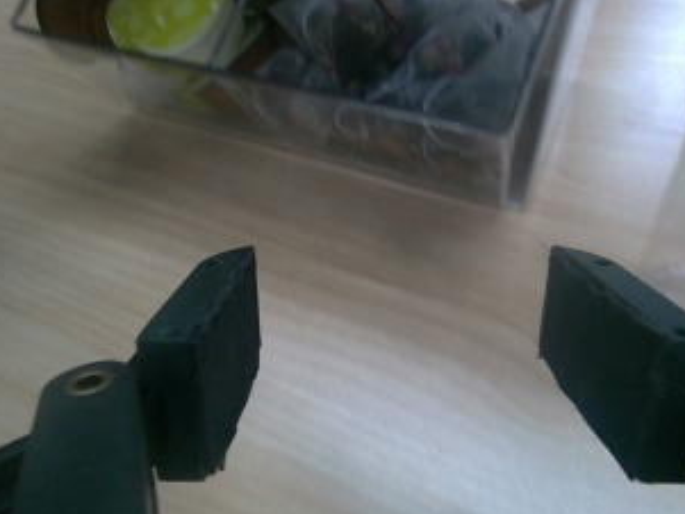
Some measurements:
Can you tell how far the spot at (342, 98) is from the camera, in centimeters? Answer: Depth: 19.7 cm.
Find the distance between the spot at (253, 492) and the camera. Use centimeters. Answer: The depth is 17.3 cm.
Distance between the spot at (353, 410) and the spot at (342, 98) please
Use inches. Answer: Roughly 4.8 in in a straight line.
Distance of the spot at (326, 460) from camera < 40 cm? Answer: yes
